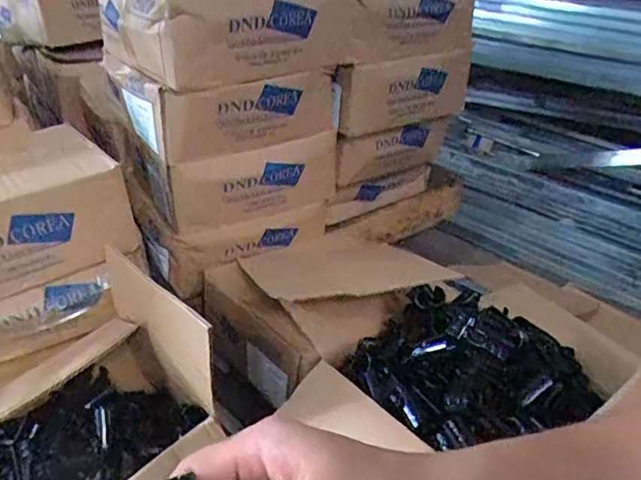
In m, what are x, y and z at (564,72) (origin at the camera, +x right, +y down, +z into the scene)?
(0.936, -0.644, 2.153)

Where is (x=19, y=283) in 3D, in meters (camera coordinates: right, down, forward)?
(-0.429, 0.061, 0.798)

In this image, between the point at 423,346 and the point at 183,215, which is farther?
the point at 183,215

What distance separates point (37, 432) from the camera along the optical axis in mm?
769

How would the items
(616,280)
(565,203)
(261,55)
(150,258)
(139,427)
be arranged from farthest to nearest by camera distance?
(565,203)
(616,280)
(150,258)
(261,55)
(139,427)

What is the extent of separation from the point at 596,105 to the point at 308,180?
4.943ft

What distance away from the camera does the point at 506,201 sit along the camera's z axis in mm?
1813

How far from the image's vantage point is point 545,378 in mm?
702

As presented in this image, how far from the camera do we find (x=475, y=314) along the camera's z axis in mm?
761

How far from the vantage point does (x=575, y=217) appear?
1784mm

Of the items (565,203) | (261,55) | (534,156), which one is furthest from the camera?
(534,156)

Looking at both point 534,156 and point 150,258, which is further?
point 534,156

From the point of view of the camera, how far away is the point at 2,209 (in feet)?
2.431

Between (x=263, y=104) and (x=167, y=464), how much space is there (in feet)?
1.846

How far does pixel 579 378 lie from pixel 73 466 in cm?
69.1

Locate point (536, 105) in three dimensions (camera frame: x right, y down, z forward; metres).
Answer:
(0.965, -0.603, 2.506)

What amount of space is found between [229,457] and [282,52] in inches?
30.18

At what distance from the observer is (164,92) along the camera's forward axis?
0.822 meters

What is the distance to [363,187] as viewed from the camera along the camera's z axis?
1.297 metres

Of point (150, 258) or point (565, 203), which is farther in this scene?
point (565, 203)

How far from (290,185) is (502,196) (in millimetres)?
1049

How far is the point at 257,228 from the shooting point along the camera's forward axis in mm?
1031

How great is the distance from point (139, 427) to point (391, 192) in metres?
0.792
